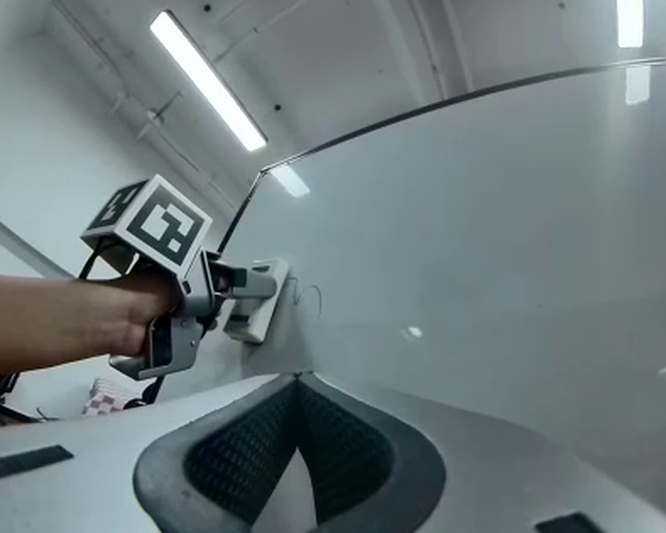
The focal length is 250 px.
Depth comparison of the spot at (x=426, y=252) and the spot at (x=404, y=58): the farther is the spot at (x=404, y=58).
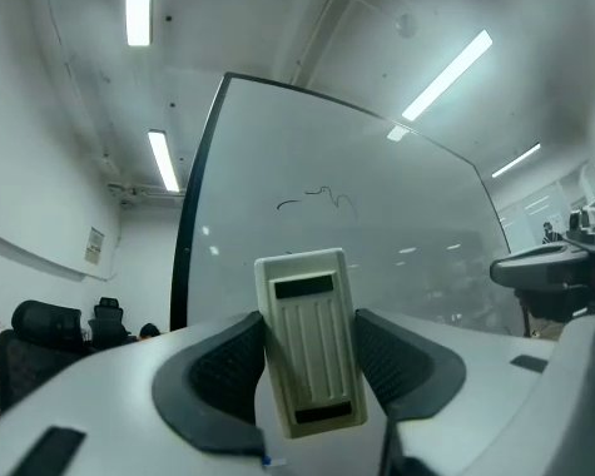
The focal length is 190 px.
Depth comparison of the spot at (x=197, y=107) and the spot at (x=421, y=105): the farther is the spot at (x=197, y=107).
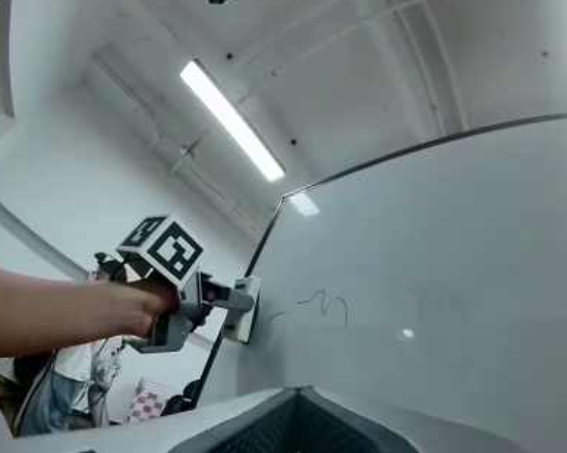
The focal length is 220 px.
Depth comparison of the spot at (x=460, y=301) and the spot at (x=182, y=386): the farther is the spot at (x=182, y=386).
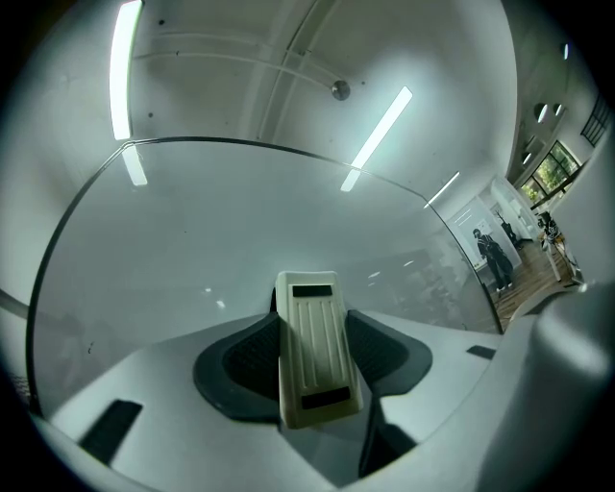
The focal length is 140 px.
Depth comparison of the spot at (x=351, y=159) and the spot at (x=356, y=233): the farther is the spot at (x=351, y=159).
